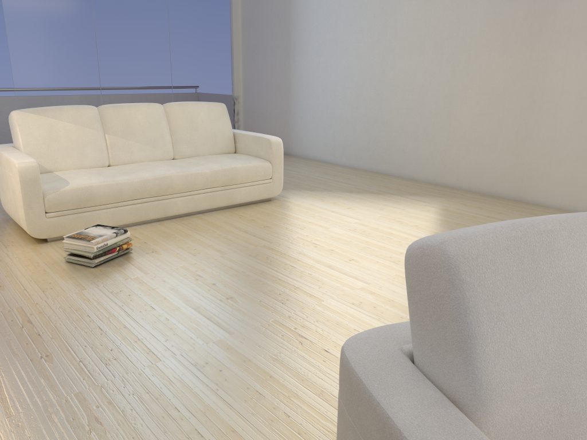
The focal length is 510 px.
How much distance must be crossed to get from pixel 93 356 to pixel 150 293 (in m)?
0.62

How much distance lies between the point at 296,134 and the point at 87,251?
14.4 feet

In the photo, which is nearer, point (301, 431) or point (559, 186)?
point (301, 431)

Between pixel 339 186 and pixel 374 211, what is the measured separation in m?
0.98

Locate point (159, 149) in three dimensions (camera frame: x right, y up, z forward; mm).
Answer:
(-1159, 610, 4382)

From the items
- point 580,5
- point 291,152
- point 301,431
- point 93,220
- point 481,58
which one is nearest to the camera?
point 301,431

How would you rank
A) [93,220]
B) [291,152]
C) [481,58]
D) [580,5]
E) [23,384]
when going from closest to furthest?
[23,384] < [93,220] < [580,5] < [481,58] < [291,152]

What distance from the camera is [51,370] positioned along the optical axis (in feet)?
6.50

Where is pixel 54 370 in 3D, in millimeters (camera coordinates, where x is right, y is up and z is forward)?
(-933, -589, 1982)

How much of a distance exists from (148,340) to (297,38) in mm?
5333

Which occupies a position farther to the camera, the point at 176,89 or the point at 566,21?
the point at 176,89

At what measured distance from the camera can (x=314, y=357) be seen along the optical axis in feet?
6.86

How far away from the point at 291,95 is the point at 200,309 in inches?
194

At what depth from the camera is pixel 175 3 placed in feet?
22.5

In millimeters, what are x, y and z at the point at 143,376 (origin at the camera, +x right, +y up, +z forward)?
(-575, -602, 1951)

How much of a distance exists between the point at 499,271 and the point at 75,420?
4.84 ft

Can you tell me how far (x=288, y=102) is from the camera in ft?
23.0

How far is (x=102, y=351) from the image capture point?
6.96ft

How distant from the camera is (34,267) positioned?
9.88 feet

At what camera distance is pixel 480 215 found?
4224 mm

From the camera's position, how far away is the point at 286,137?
282 inches

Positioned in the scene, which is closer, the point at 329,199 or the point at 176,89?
the point at 329,199

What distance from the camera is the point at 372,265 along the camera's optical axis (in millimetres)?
3097
